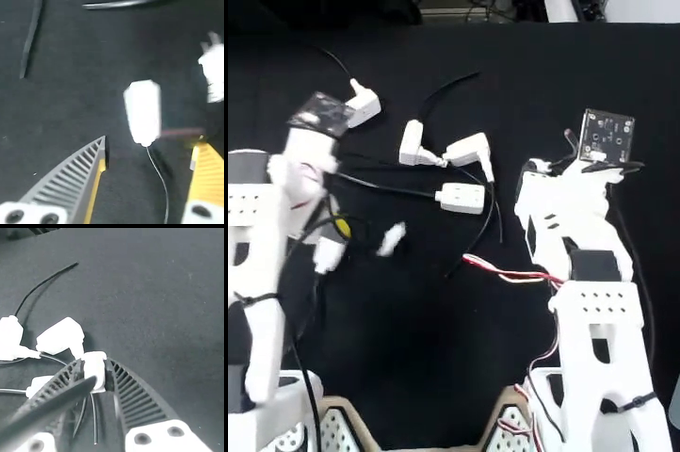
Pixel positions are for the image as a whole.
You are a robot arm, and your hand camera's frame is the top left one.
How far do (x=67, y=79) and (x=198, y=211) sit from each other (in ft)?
0.53

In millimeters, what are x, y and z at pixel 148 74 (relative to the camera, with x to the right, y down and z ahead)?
(33, -34, 192)

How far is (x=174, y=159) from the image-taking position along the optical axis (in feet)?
0.69

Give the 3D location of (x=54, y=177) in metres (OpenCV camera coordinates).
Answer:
(-0.025, 0.028, 0.093)

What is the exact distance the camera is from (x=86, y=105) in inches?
8.16

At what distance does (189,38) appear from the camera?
0.586ft

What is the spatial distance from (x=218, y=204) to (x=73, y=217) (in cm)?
5.2

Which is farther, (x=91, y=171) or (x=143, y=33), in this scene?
(x=143, y=33)

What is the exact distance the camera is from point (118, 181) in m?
0.22

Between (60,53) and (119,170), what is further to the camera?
(119,170)

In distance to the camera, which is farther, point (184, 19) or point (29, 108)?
point (29, 108)

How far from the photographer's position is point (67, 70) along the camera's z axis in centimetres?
20.1

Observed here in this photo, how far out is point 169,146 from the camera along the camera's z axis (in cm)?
20.7

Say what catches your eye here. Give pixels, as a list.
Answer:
- white two-prong plug (143,116)

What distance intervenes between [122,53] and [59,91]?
0.07 m

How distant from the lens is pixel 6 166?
0.787ft

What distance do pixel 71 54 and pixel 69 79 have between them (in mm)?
24

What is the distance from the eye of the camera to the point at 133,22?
0.595 feet
